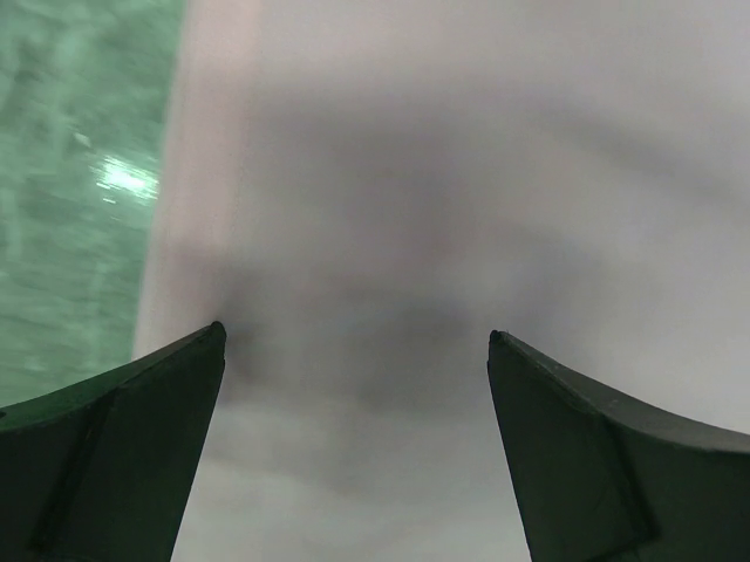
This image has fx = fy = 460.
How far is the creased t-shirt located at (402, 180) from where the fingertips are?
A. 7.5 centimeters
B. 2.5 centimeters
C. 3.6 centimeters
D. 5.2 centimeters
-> D
